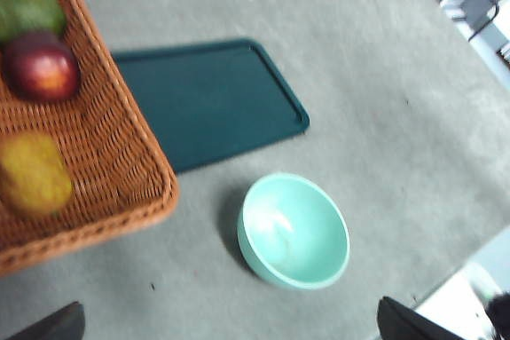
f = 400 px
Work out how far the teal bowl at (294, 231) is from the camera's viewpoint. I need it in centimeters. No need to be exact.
approximately 46 centimeters
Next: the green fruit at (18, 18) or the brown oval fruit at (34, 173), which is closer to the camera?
the brown oval fruit
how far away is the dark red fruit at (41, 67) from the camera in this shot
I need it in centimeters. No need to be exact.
approximately 35 centimeters
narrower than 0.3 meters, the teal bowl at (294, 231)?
yes
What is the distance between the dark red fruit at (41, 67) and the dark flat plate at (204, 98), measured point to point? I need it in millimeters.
approximately 195 millimeters
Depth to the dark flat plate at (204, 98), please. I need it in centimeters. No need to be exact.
approximately 49 centimeters
